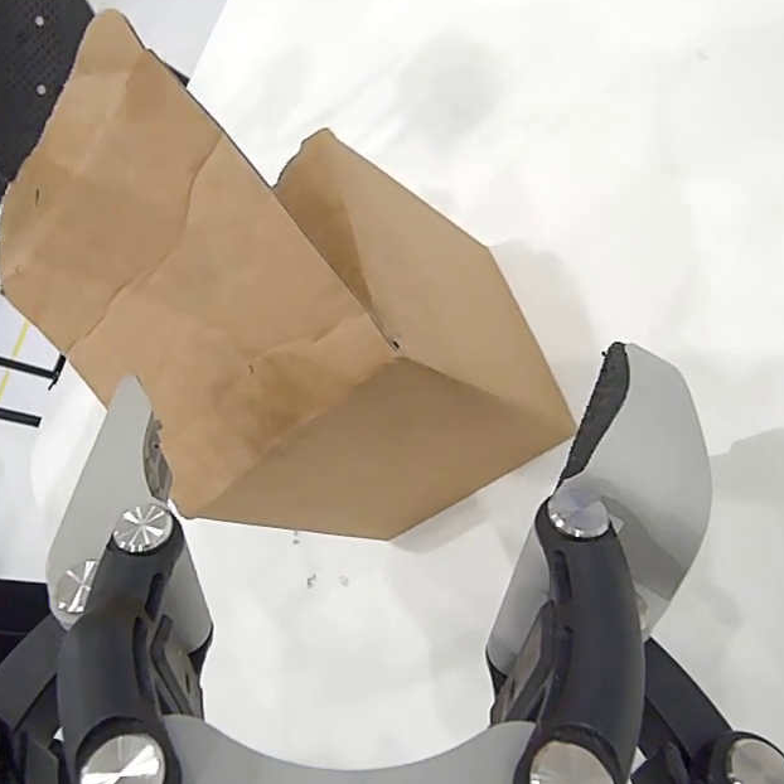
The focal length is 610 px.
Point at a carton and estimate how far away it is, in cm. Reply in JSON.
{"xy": [305, 348], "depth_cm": 12.6}
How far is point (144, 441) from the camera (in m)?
0.11
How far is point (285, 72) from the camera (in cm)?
37.2
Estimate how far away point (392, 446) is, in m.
0.15
